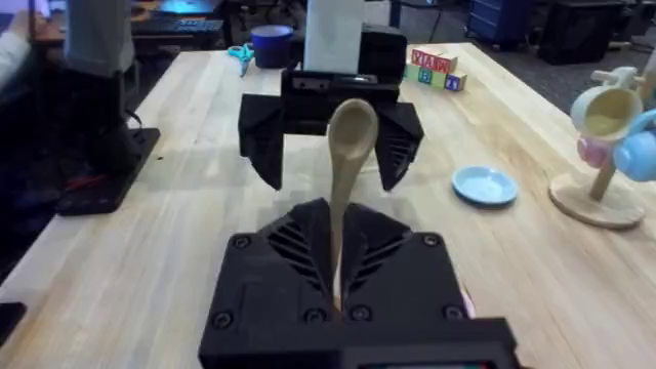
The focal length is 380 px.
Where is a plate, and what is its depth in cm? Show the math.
Position in the image: (484, 185)
Endpoints: (452, 185), (516, 185)
Apparent size = 516 − 452 = 64 px
True size ≈ 8.0 cm
Depth = focal length × true size / apparent size = 380 × 8.0 / 64 = 47.5 cm
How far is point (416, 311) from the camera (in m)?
0.112
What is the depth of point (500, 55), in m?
3.608
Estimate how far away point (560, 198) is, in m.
0.457
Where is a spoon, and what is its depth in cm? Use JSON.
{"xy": [354, 121], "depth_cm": 20.6}
